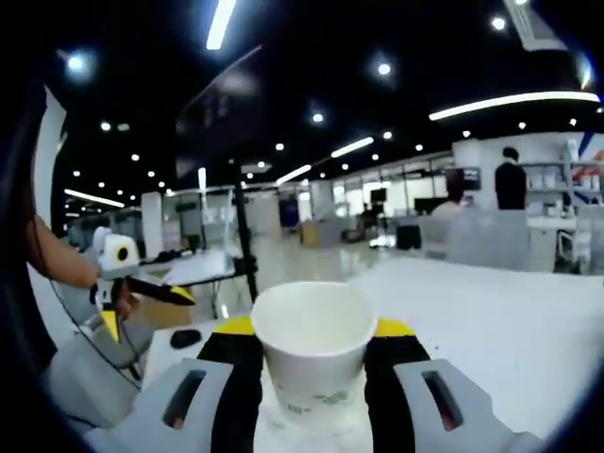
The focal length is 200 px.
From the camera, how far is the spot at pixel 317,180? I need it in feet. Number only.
19
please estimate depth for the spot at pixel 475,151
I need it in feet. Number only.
11
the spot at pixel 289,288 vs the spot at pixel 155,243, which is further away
spot at pixel 155,243
